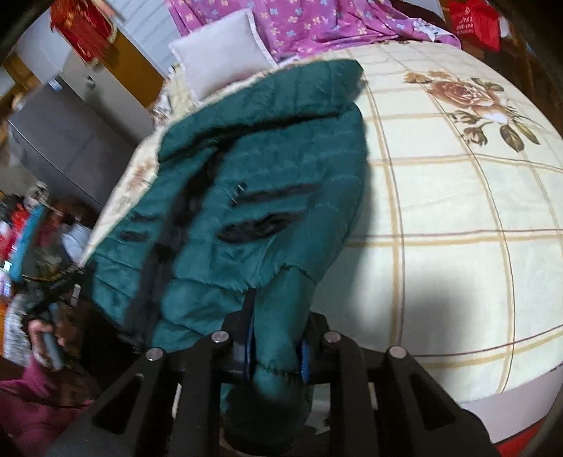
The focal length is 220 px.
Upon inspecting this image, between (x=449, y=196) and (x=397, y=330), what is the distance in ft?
0.431

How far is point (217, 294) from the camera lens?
18.2 centimetres

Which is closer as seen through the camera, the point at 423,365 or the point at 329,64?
the point at 423,365

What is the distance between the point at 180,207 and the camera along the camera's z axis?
282 mm

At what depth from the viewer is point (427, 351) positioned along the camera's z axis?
0.107m

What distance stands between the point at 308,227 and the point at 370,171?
122 millimetres

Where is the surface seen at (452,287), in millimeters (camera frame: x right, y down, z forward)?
(137, 36, 117)

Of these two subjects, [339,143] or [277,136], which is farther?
[277,136]

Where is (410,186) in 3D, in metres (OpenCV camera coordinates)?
(0.135, -0.052, 0.174)

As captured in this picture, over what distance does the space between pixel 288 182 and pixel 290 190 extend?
1.3cm

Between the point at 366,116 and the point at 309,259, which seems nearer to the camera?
the point at 309,259

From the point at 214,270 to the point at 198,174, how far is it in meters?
0.183

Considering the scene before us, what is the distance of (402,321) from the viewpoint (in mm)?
129

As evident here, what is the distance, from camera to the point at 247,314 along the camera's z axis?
0.094m

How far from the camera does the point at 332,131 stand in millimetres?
228

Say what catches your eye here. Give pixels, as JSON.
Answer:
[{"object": "white pillow", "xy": [218, 52]}]

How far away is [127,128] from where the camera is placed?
4.655 ft

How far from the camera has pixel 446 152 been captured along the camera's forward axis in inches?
6.53
